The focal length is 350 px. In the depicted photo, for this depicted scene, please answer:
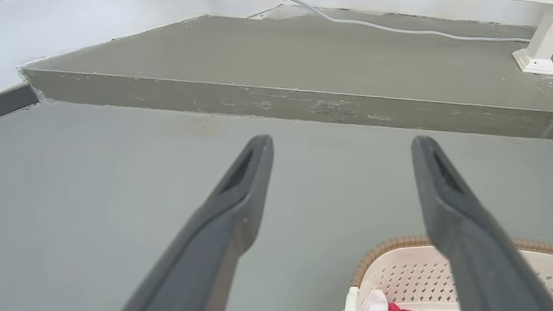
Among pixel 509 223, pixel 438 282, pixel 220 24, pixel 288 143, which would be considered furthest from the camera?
pixel 220 24

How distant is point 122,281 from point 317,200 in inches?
11.50

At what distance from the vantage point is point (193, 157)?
646 millimetres

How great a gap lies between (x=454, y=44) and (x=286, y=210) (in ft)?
1.74

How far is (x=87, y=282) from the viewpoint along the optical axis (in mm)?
515

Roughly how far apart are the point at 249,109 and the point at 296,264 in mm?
314

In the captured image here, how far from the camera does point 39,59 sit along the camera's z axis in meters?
0.71

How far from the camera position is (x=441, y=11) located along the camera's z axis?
83.8cm

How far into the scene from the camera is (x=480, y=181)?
576 mm

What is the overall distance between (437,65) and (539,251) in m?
0.44

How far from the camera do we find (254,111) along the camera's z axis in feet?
2.28

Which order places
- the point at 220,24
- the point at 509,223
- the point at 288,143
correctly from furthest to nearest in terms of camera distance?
the point at 220,24 → the point at 288,143 → the point at 509,223

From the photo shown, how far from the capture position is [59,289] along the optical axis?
1.680ft

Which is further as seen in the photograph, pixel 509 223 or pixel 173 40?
pixel 173 40

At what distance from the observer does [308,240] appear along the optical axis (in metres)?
0.53

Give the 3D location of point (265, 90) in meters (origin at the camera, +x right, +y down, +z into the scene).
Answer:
(-0.019, -0.120, 0.653)

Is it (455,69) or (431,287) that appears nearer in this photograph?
(431,287)

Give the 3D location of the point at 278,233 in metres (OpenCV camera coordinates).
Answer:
(0.005, 0.115, 0.542)

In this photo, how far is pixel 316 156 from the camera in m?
0.63

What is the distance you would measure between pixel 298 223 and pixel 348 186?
0.11m

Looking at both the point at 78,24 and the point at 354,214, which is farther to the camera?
the point at 78,24

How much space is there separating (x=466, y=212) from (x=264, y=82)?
1.980ft

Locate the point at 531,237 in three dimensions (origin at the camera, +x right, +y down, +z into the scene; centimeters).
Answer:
(39.5, 13.0, 50.2)
